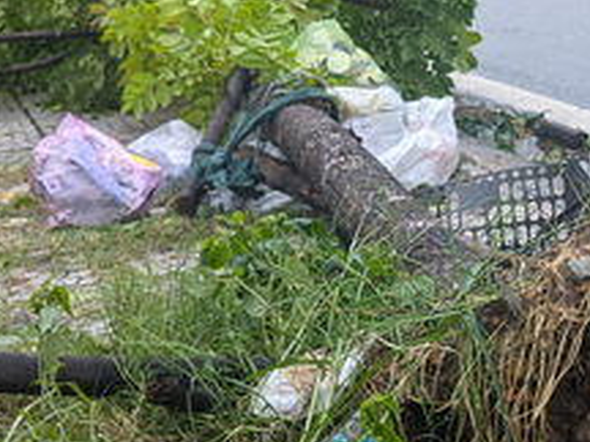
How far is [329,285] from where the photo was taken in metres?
2.71

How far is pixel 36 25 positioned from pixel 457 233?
4.12m

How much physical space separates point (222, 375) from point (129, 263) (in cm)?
143

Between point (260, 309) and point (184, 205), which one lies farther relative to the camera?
point (184, 205)

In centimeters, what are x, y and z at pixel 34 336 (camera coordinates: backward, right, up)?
(-280, -52, -23)

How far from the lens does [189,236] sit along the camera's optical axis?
427 cm

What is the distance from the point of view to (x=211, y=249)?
2.82 metres

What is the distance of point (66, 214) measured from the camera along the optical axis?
180 inches

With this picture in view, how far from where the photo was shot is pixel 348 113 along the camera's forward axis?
184 inches

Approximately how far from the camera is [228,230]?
3.35 metres

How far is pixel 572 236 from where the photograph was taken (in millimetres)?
2264

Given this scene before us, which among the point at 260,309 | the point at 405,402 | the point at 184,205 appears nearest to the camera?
the point at 405,402

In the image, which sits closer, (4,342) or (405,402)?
(405,402)

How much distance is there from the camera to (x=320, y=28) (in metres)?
5.18

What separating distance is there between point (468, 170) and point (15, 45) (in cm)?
291

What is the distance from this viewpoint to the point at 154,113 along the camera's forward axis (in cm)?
647

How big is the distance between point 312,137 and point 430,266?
1.32 meters

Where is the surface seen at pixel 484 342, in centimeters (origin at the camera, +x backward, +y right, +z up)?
(-207, 30, -19)

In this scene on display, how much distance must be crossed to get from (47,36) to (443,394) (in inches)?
186

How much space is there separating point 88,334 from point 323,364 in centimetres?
97

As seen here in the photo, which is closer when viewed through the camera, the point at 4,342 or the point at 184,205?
the point at 4,342

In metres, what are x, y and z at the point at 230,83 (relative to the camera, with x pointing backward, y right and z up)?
(-4.92, -0.23, 0.51)

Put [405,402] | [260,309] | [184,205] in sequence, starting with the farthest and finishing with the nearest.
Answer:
[184,205] > [260,309] > [405,402]
